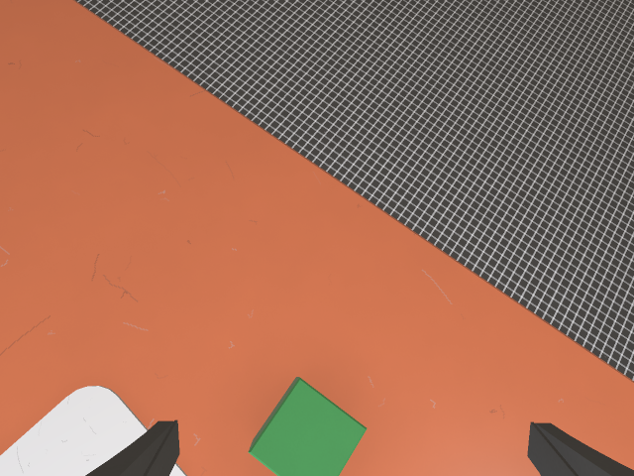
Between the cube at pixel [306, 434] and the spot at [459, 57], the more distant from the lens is the spot at [459, 57].
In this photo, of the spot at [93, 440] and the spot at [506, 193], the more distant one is the spot at [506, 193].
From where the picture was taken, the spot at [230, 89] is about 114.7 cm away.
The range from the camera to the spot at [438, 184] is 111.3 cm.
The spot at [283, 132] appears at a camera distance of 112.0 cm.
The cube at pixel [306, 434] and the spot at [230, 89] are 110.8 cm apart.
